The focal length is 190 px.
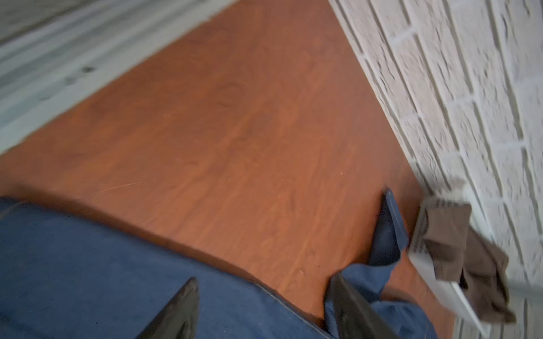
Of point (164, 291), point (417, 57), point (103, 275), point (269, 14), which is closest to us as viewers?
point (103, 275)

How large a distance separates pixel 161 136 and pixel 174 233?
0.109 metres

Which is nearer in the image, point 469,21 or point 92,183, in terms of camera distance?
point 92,183

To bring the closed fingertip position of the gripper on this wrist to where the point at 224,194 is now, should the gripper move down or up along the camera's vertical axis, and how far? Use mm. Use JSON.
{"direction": "up", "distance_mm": 25}

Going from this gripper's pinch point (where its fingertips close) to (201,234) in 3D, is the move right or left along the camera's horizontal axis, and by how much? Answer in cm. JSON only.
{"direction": "left", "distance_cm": 8.3}

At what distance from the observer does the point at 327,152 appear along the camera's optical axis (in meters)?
0.375

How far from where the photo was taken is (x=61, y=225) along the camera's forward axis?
6.95 inches

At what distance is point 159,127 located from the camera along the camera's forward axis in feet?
0.737

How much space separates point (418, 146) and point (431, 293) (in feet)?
1.452

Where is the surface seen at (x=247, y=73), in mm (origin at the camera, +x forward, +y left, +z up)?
(290, 30, 144)

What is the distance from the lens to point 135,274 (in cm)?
20.4

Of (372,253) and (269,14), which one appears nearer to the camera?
(269,14)

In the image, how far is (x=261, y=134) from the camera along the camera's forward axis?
298 mm

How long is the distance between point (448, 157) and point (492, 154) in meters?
0.075

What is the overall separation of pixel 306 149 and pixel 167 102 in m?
0.229

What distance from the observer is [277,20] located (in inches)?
12.85

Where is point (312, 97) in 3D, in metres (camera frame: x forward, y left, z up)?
(0.361, -0.085, 0.137)

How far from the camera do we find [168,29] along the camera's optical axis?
252 mm

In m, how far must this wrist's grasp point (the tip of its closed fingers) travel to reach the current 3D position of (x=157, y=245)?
0.177

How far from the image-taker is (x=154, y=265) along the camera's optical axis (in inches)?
8.39

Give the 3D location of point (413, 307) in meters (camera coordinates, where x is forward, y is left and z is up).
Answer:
(0.489, -0.378, -0.321)

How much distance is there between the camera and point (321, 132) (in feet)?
1.214

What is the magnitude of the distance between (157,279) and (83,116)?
6.98 inches

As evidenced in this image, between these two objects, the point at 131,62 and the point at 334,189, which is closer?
the point at 131,62

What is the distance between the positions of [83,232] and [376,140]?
552mm

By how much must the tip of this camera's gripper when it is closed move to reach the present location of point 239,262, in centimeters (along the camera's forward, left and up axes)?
(17.5, 3.8, -6.6)

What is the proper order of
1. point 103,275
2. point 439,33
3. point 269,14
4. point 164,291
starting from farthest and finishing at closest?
1. point 439,33
2. point 269,14
3. point 164,291
4. point 103,275
